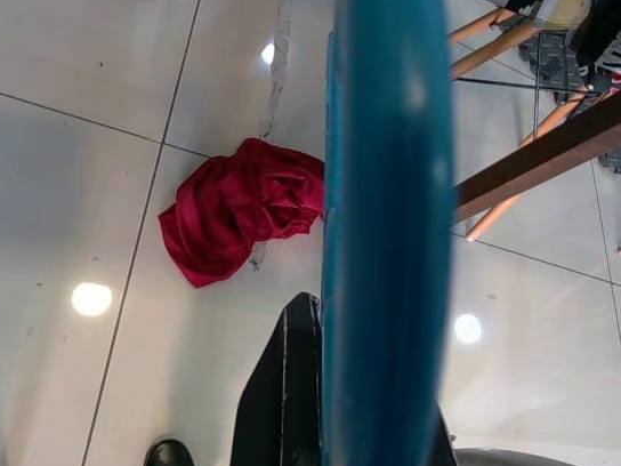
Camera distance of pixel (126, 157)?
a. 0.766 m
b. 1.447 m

a

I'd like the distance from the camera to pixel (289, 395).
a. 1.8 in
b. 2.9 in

b

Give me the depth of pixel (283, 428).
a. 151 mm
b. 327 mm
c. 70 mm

c

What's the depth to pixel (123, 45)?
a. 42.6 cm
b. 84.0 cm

b

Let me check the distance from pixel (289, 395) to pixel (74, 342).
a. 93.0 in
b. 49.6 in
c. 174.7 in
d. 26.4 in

d

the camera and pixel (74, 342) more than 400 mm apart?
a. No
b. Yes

b

